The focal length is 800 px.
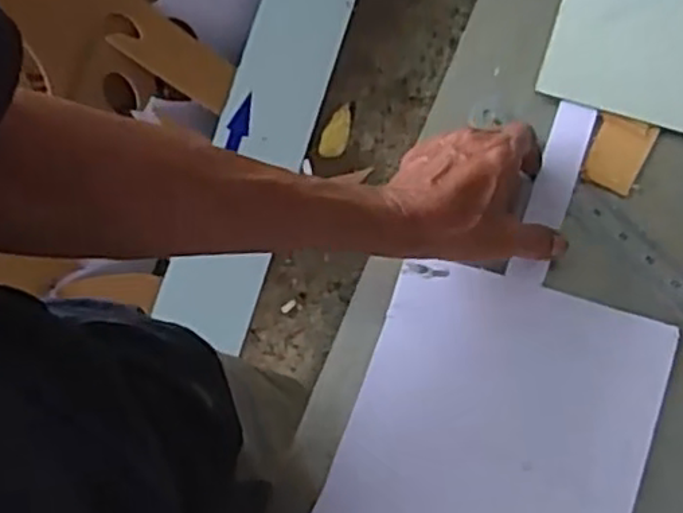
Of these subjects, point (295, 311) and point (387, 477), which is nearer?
point (387, 477)

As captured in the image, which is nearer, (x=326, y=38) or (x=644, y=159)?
(x=644, y=159)

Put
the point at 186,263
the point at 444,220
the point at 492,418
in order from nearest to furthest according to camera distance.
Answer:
1. the point at 444,220
2. the point at 492,418
3. the point at 186,263

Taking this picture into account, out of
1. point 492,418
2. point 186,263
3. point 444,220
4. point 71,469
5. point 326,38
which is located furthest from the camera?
point 326,38

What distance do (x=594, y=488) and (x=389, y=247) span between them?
0.216m

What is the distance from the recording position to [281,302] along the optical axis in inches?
54.12

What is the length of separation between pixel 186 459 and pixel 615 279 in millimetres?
328

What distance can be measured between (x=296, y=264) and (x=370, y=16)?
1.593ft

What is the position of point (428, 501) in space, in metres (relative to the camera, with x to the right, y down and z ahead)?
(0.061, 0.174, 0.557)

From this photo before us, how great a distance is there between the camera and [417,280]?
1.889 ft

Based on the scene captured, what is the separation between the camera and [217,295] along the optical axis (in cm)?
133.7

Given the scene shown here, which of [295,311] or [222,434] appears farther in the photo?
[295,311]

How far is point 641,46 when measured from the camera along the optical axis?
60.2 centimetres

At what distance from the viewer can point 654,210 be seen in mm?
572

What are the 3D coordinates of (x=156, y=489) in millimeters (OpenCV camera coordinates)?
(-82, 104, 361)

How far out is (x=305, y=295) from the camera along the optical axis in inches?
54.16

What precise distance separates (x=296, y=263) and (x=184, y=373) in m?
0.894

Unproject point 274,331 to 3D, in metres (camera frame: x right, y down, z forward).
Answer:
(-0.110, 0.127, 1.352)

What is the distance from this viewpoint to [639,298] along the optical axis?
55.6 centimetres

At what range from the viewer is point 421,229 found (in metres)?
0.483

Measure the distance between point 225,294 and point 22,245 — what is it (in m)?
0.924

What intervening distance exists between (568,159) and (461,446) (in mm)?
225

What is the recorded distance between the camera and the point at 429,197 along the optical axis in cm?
49.3
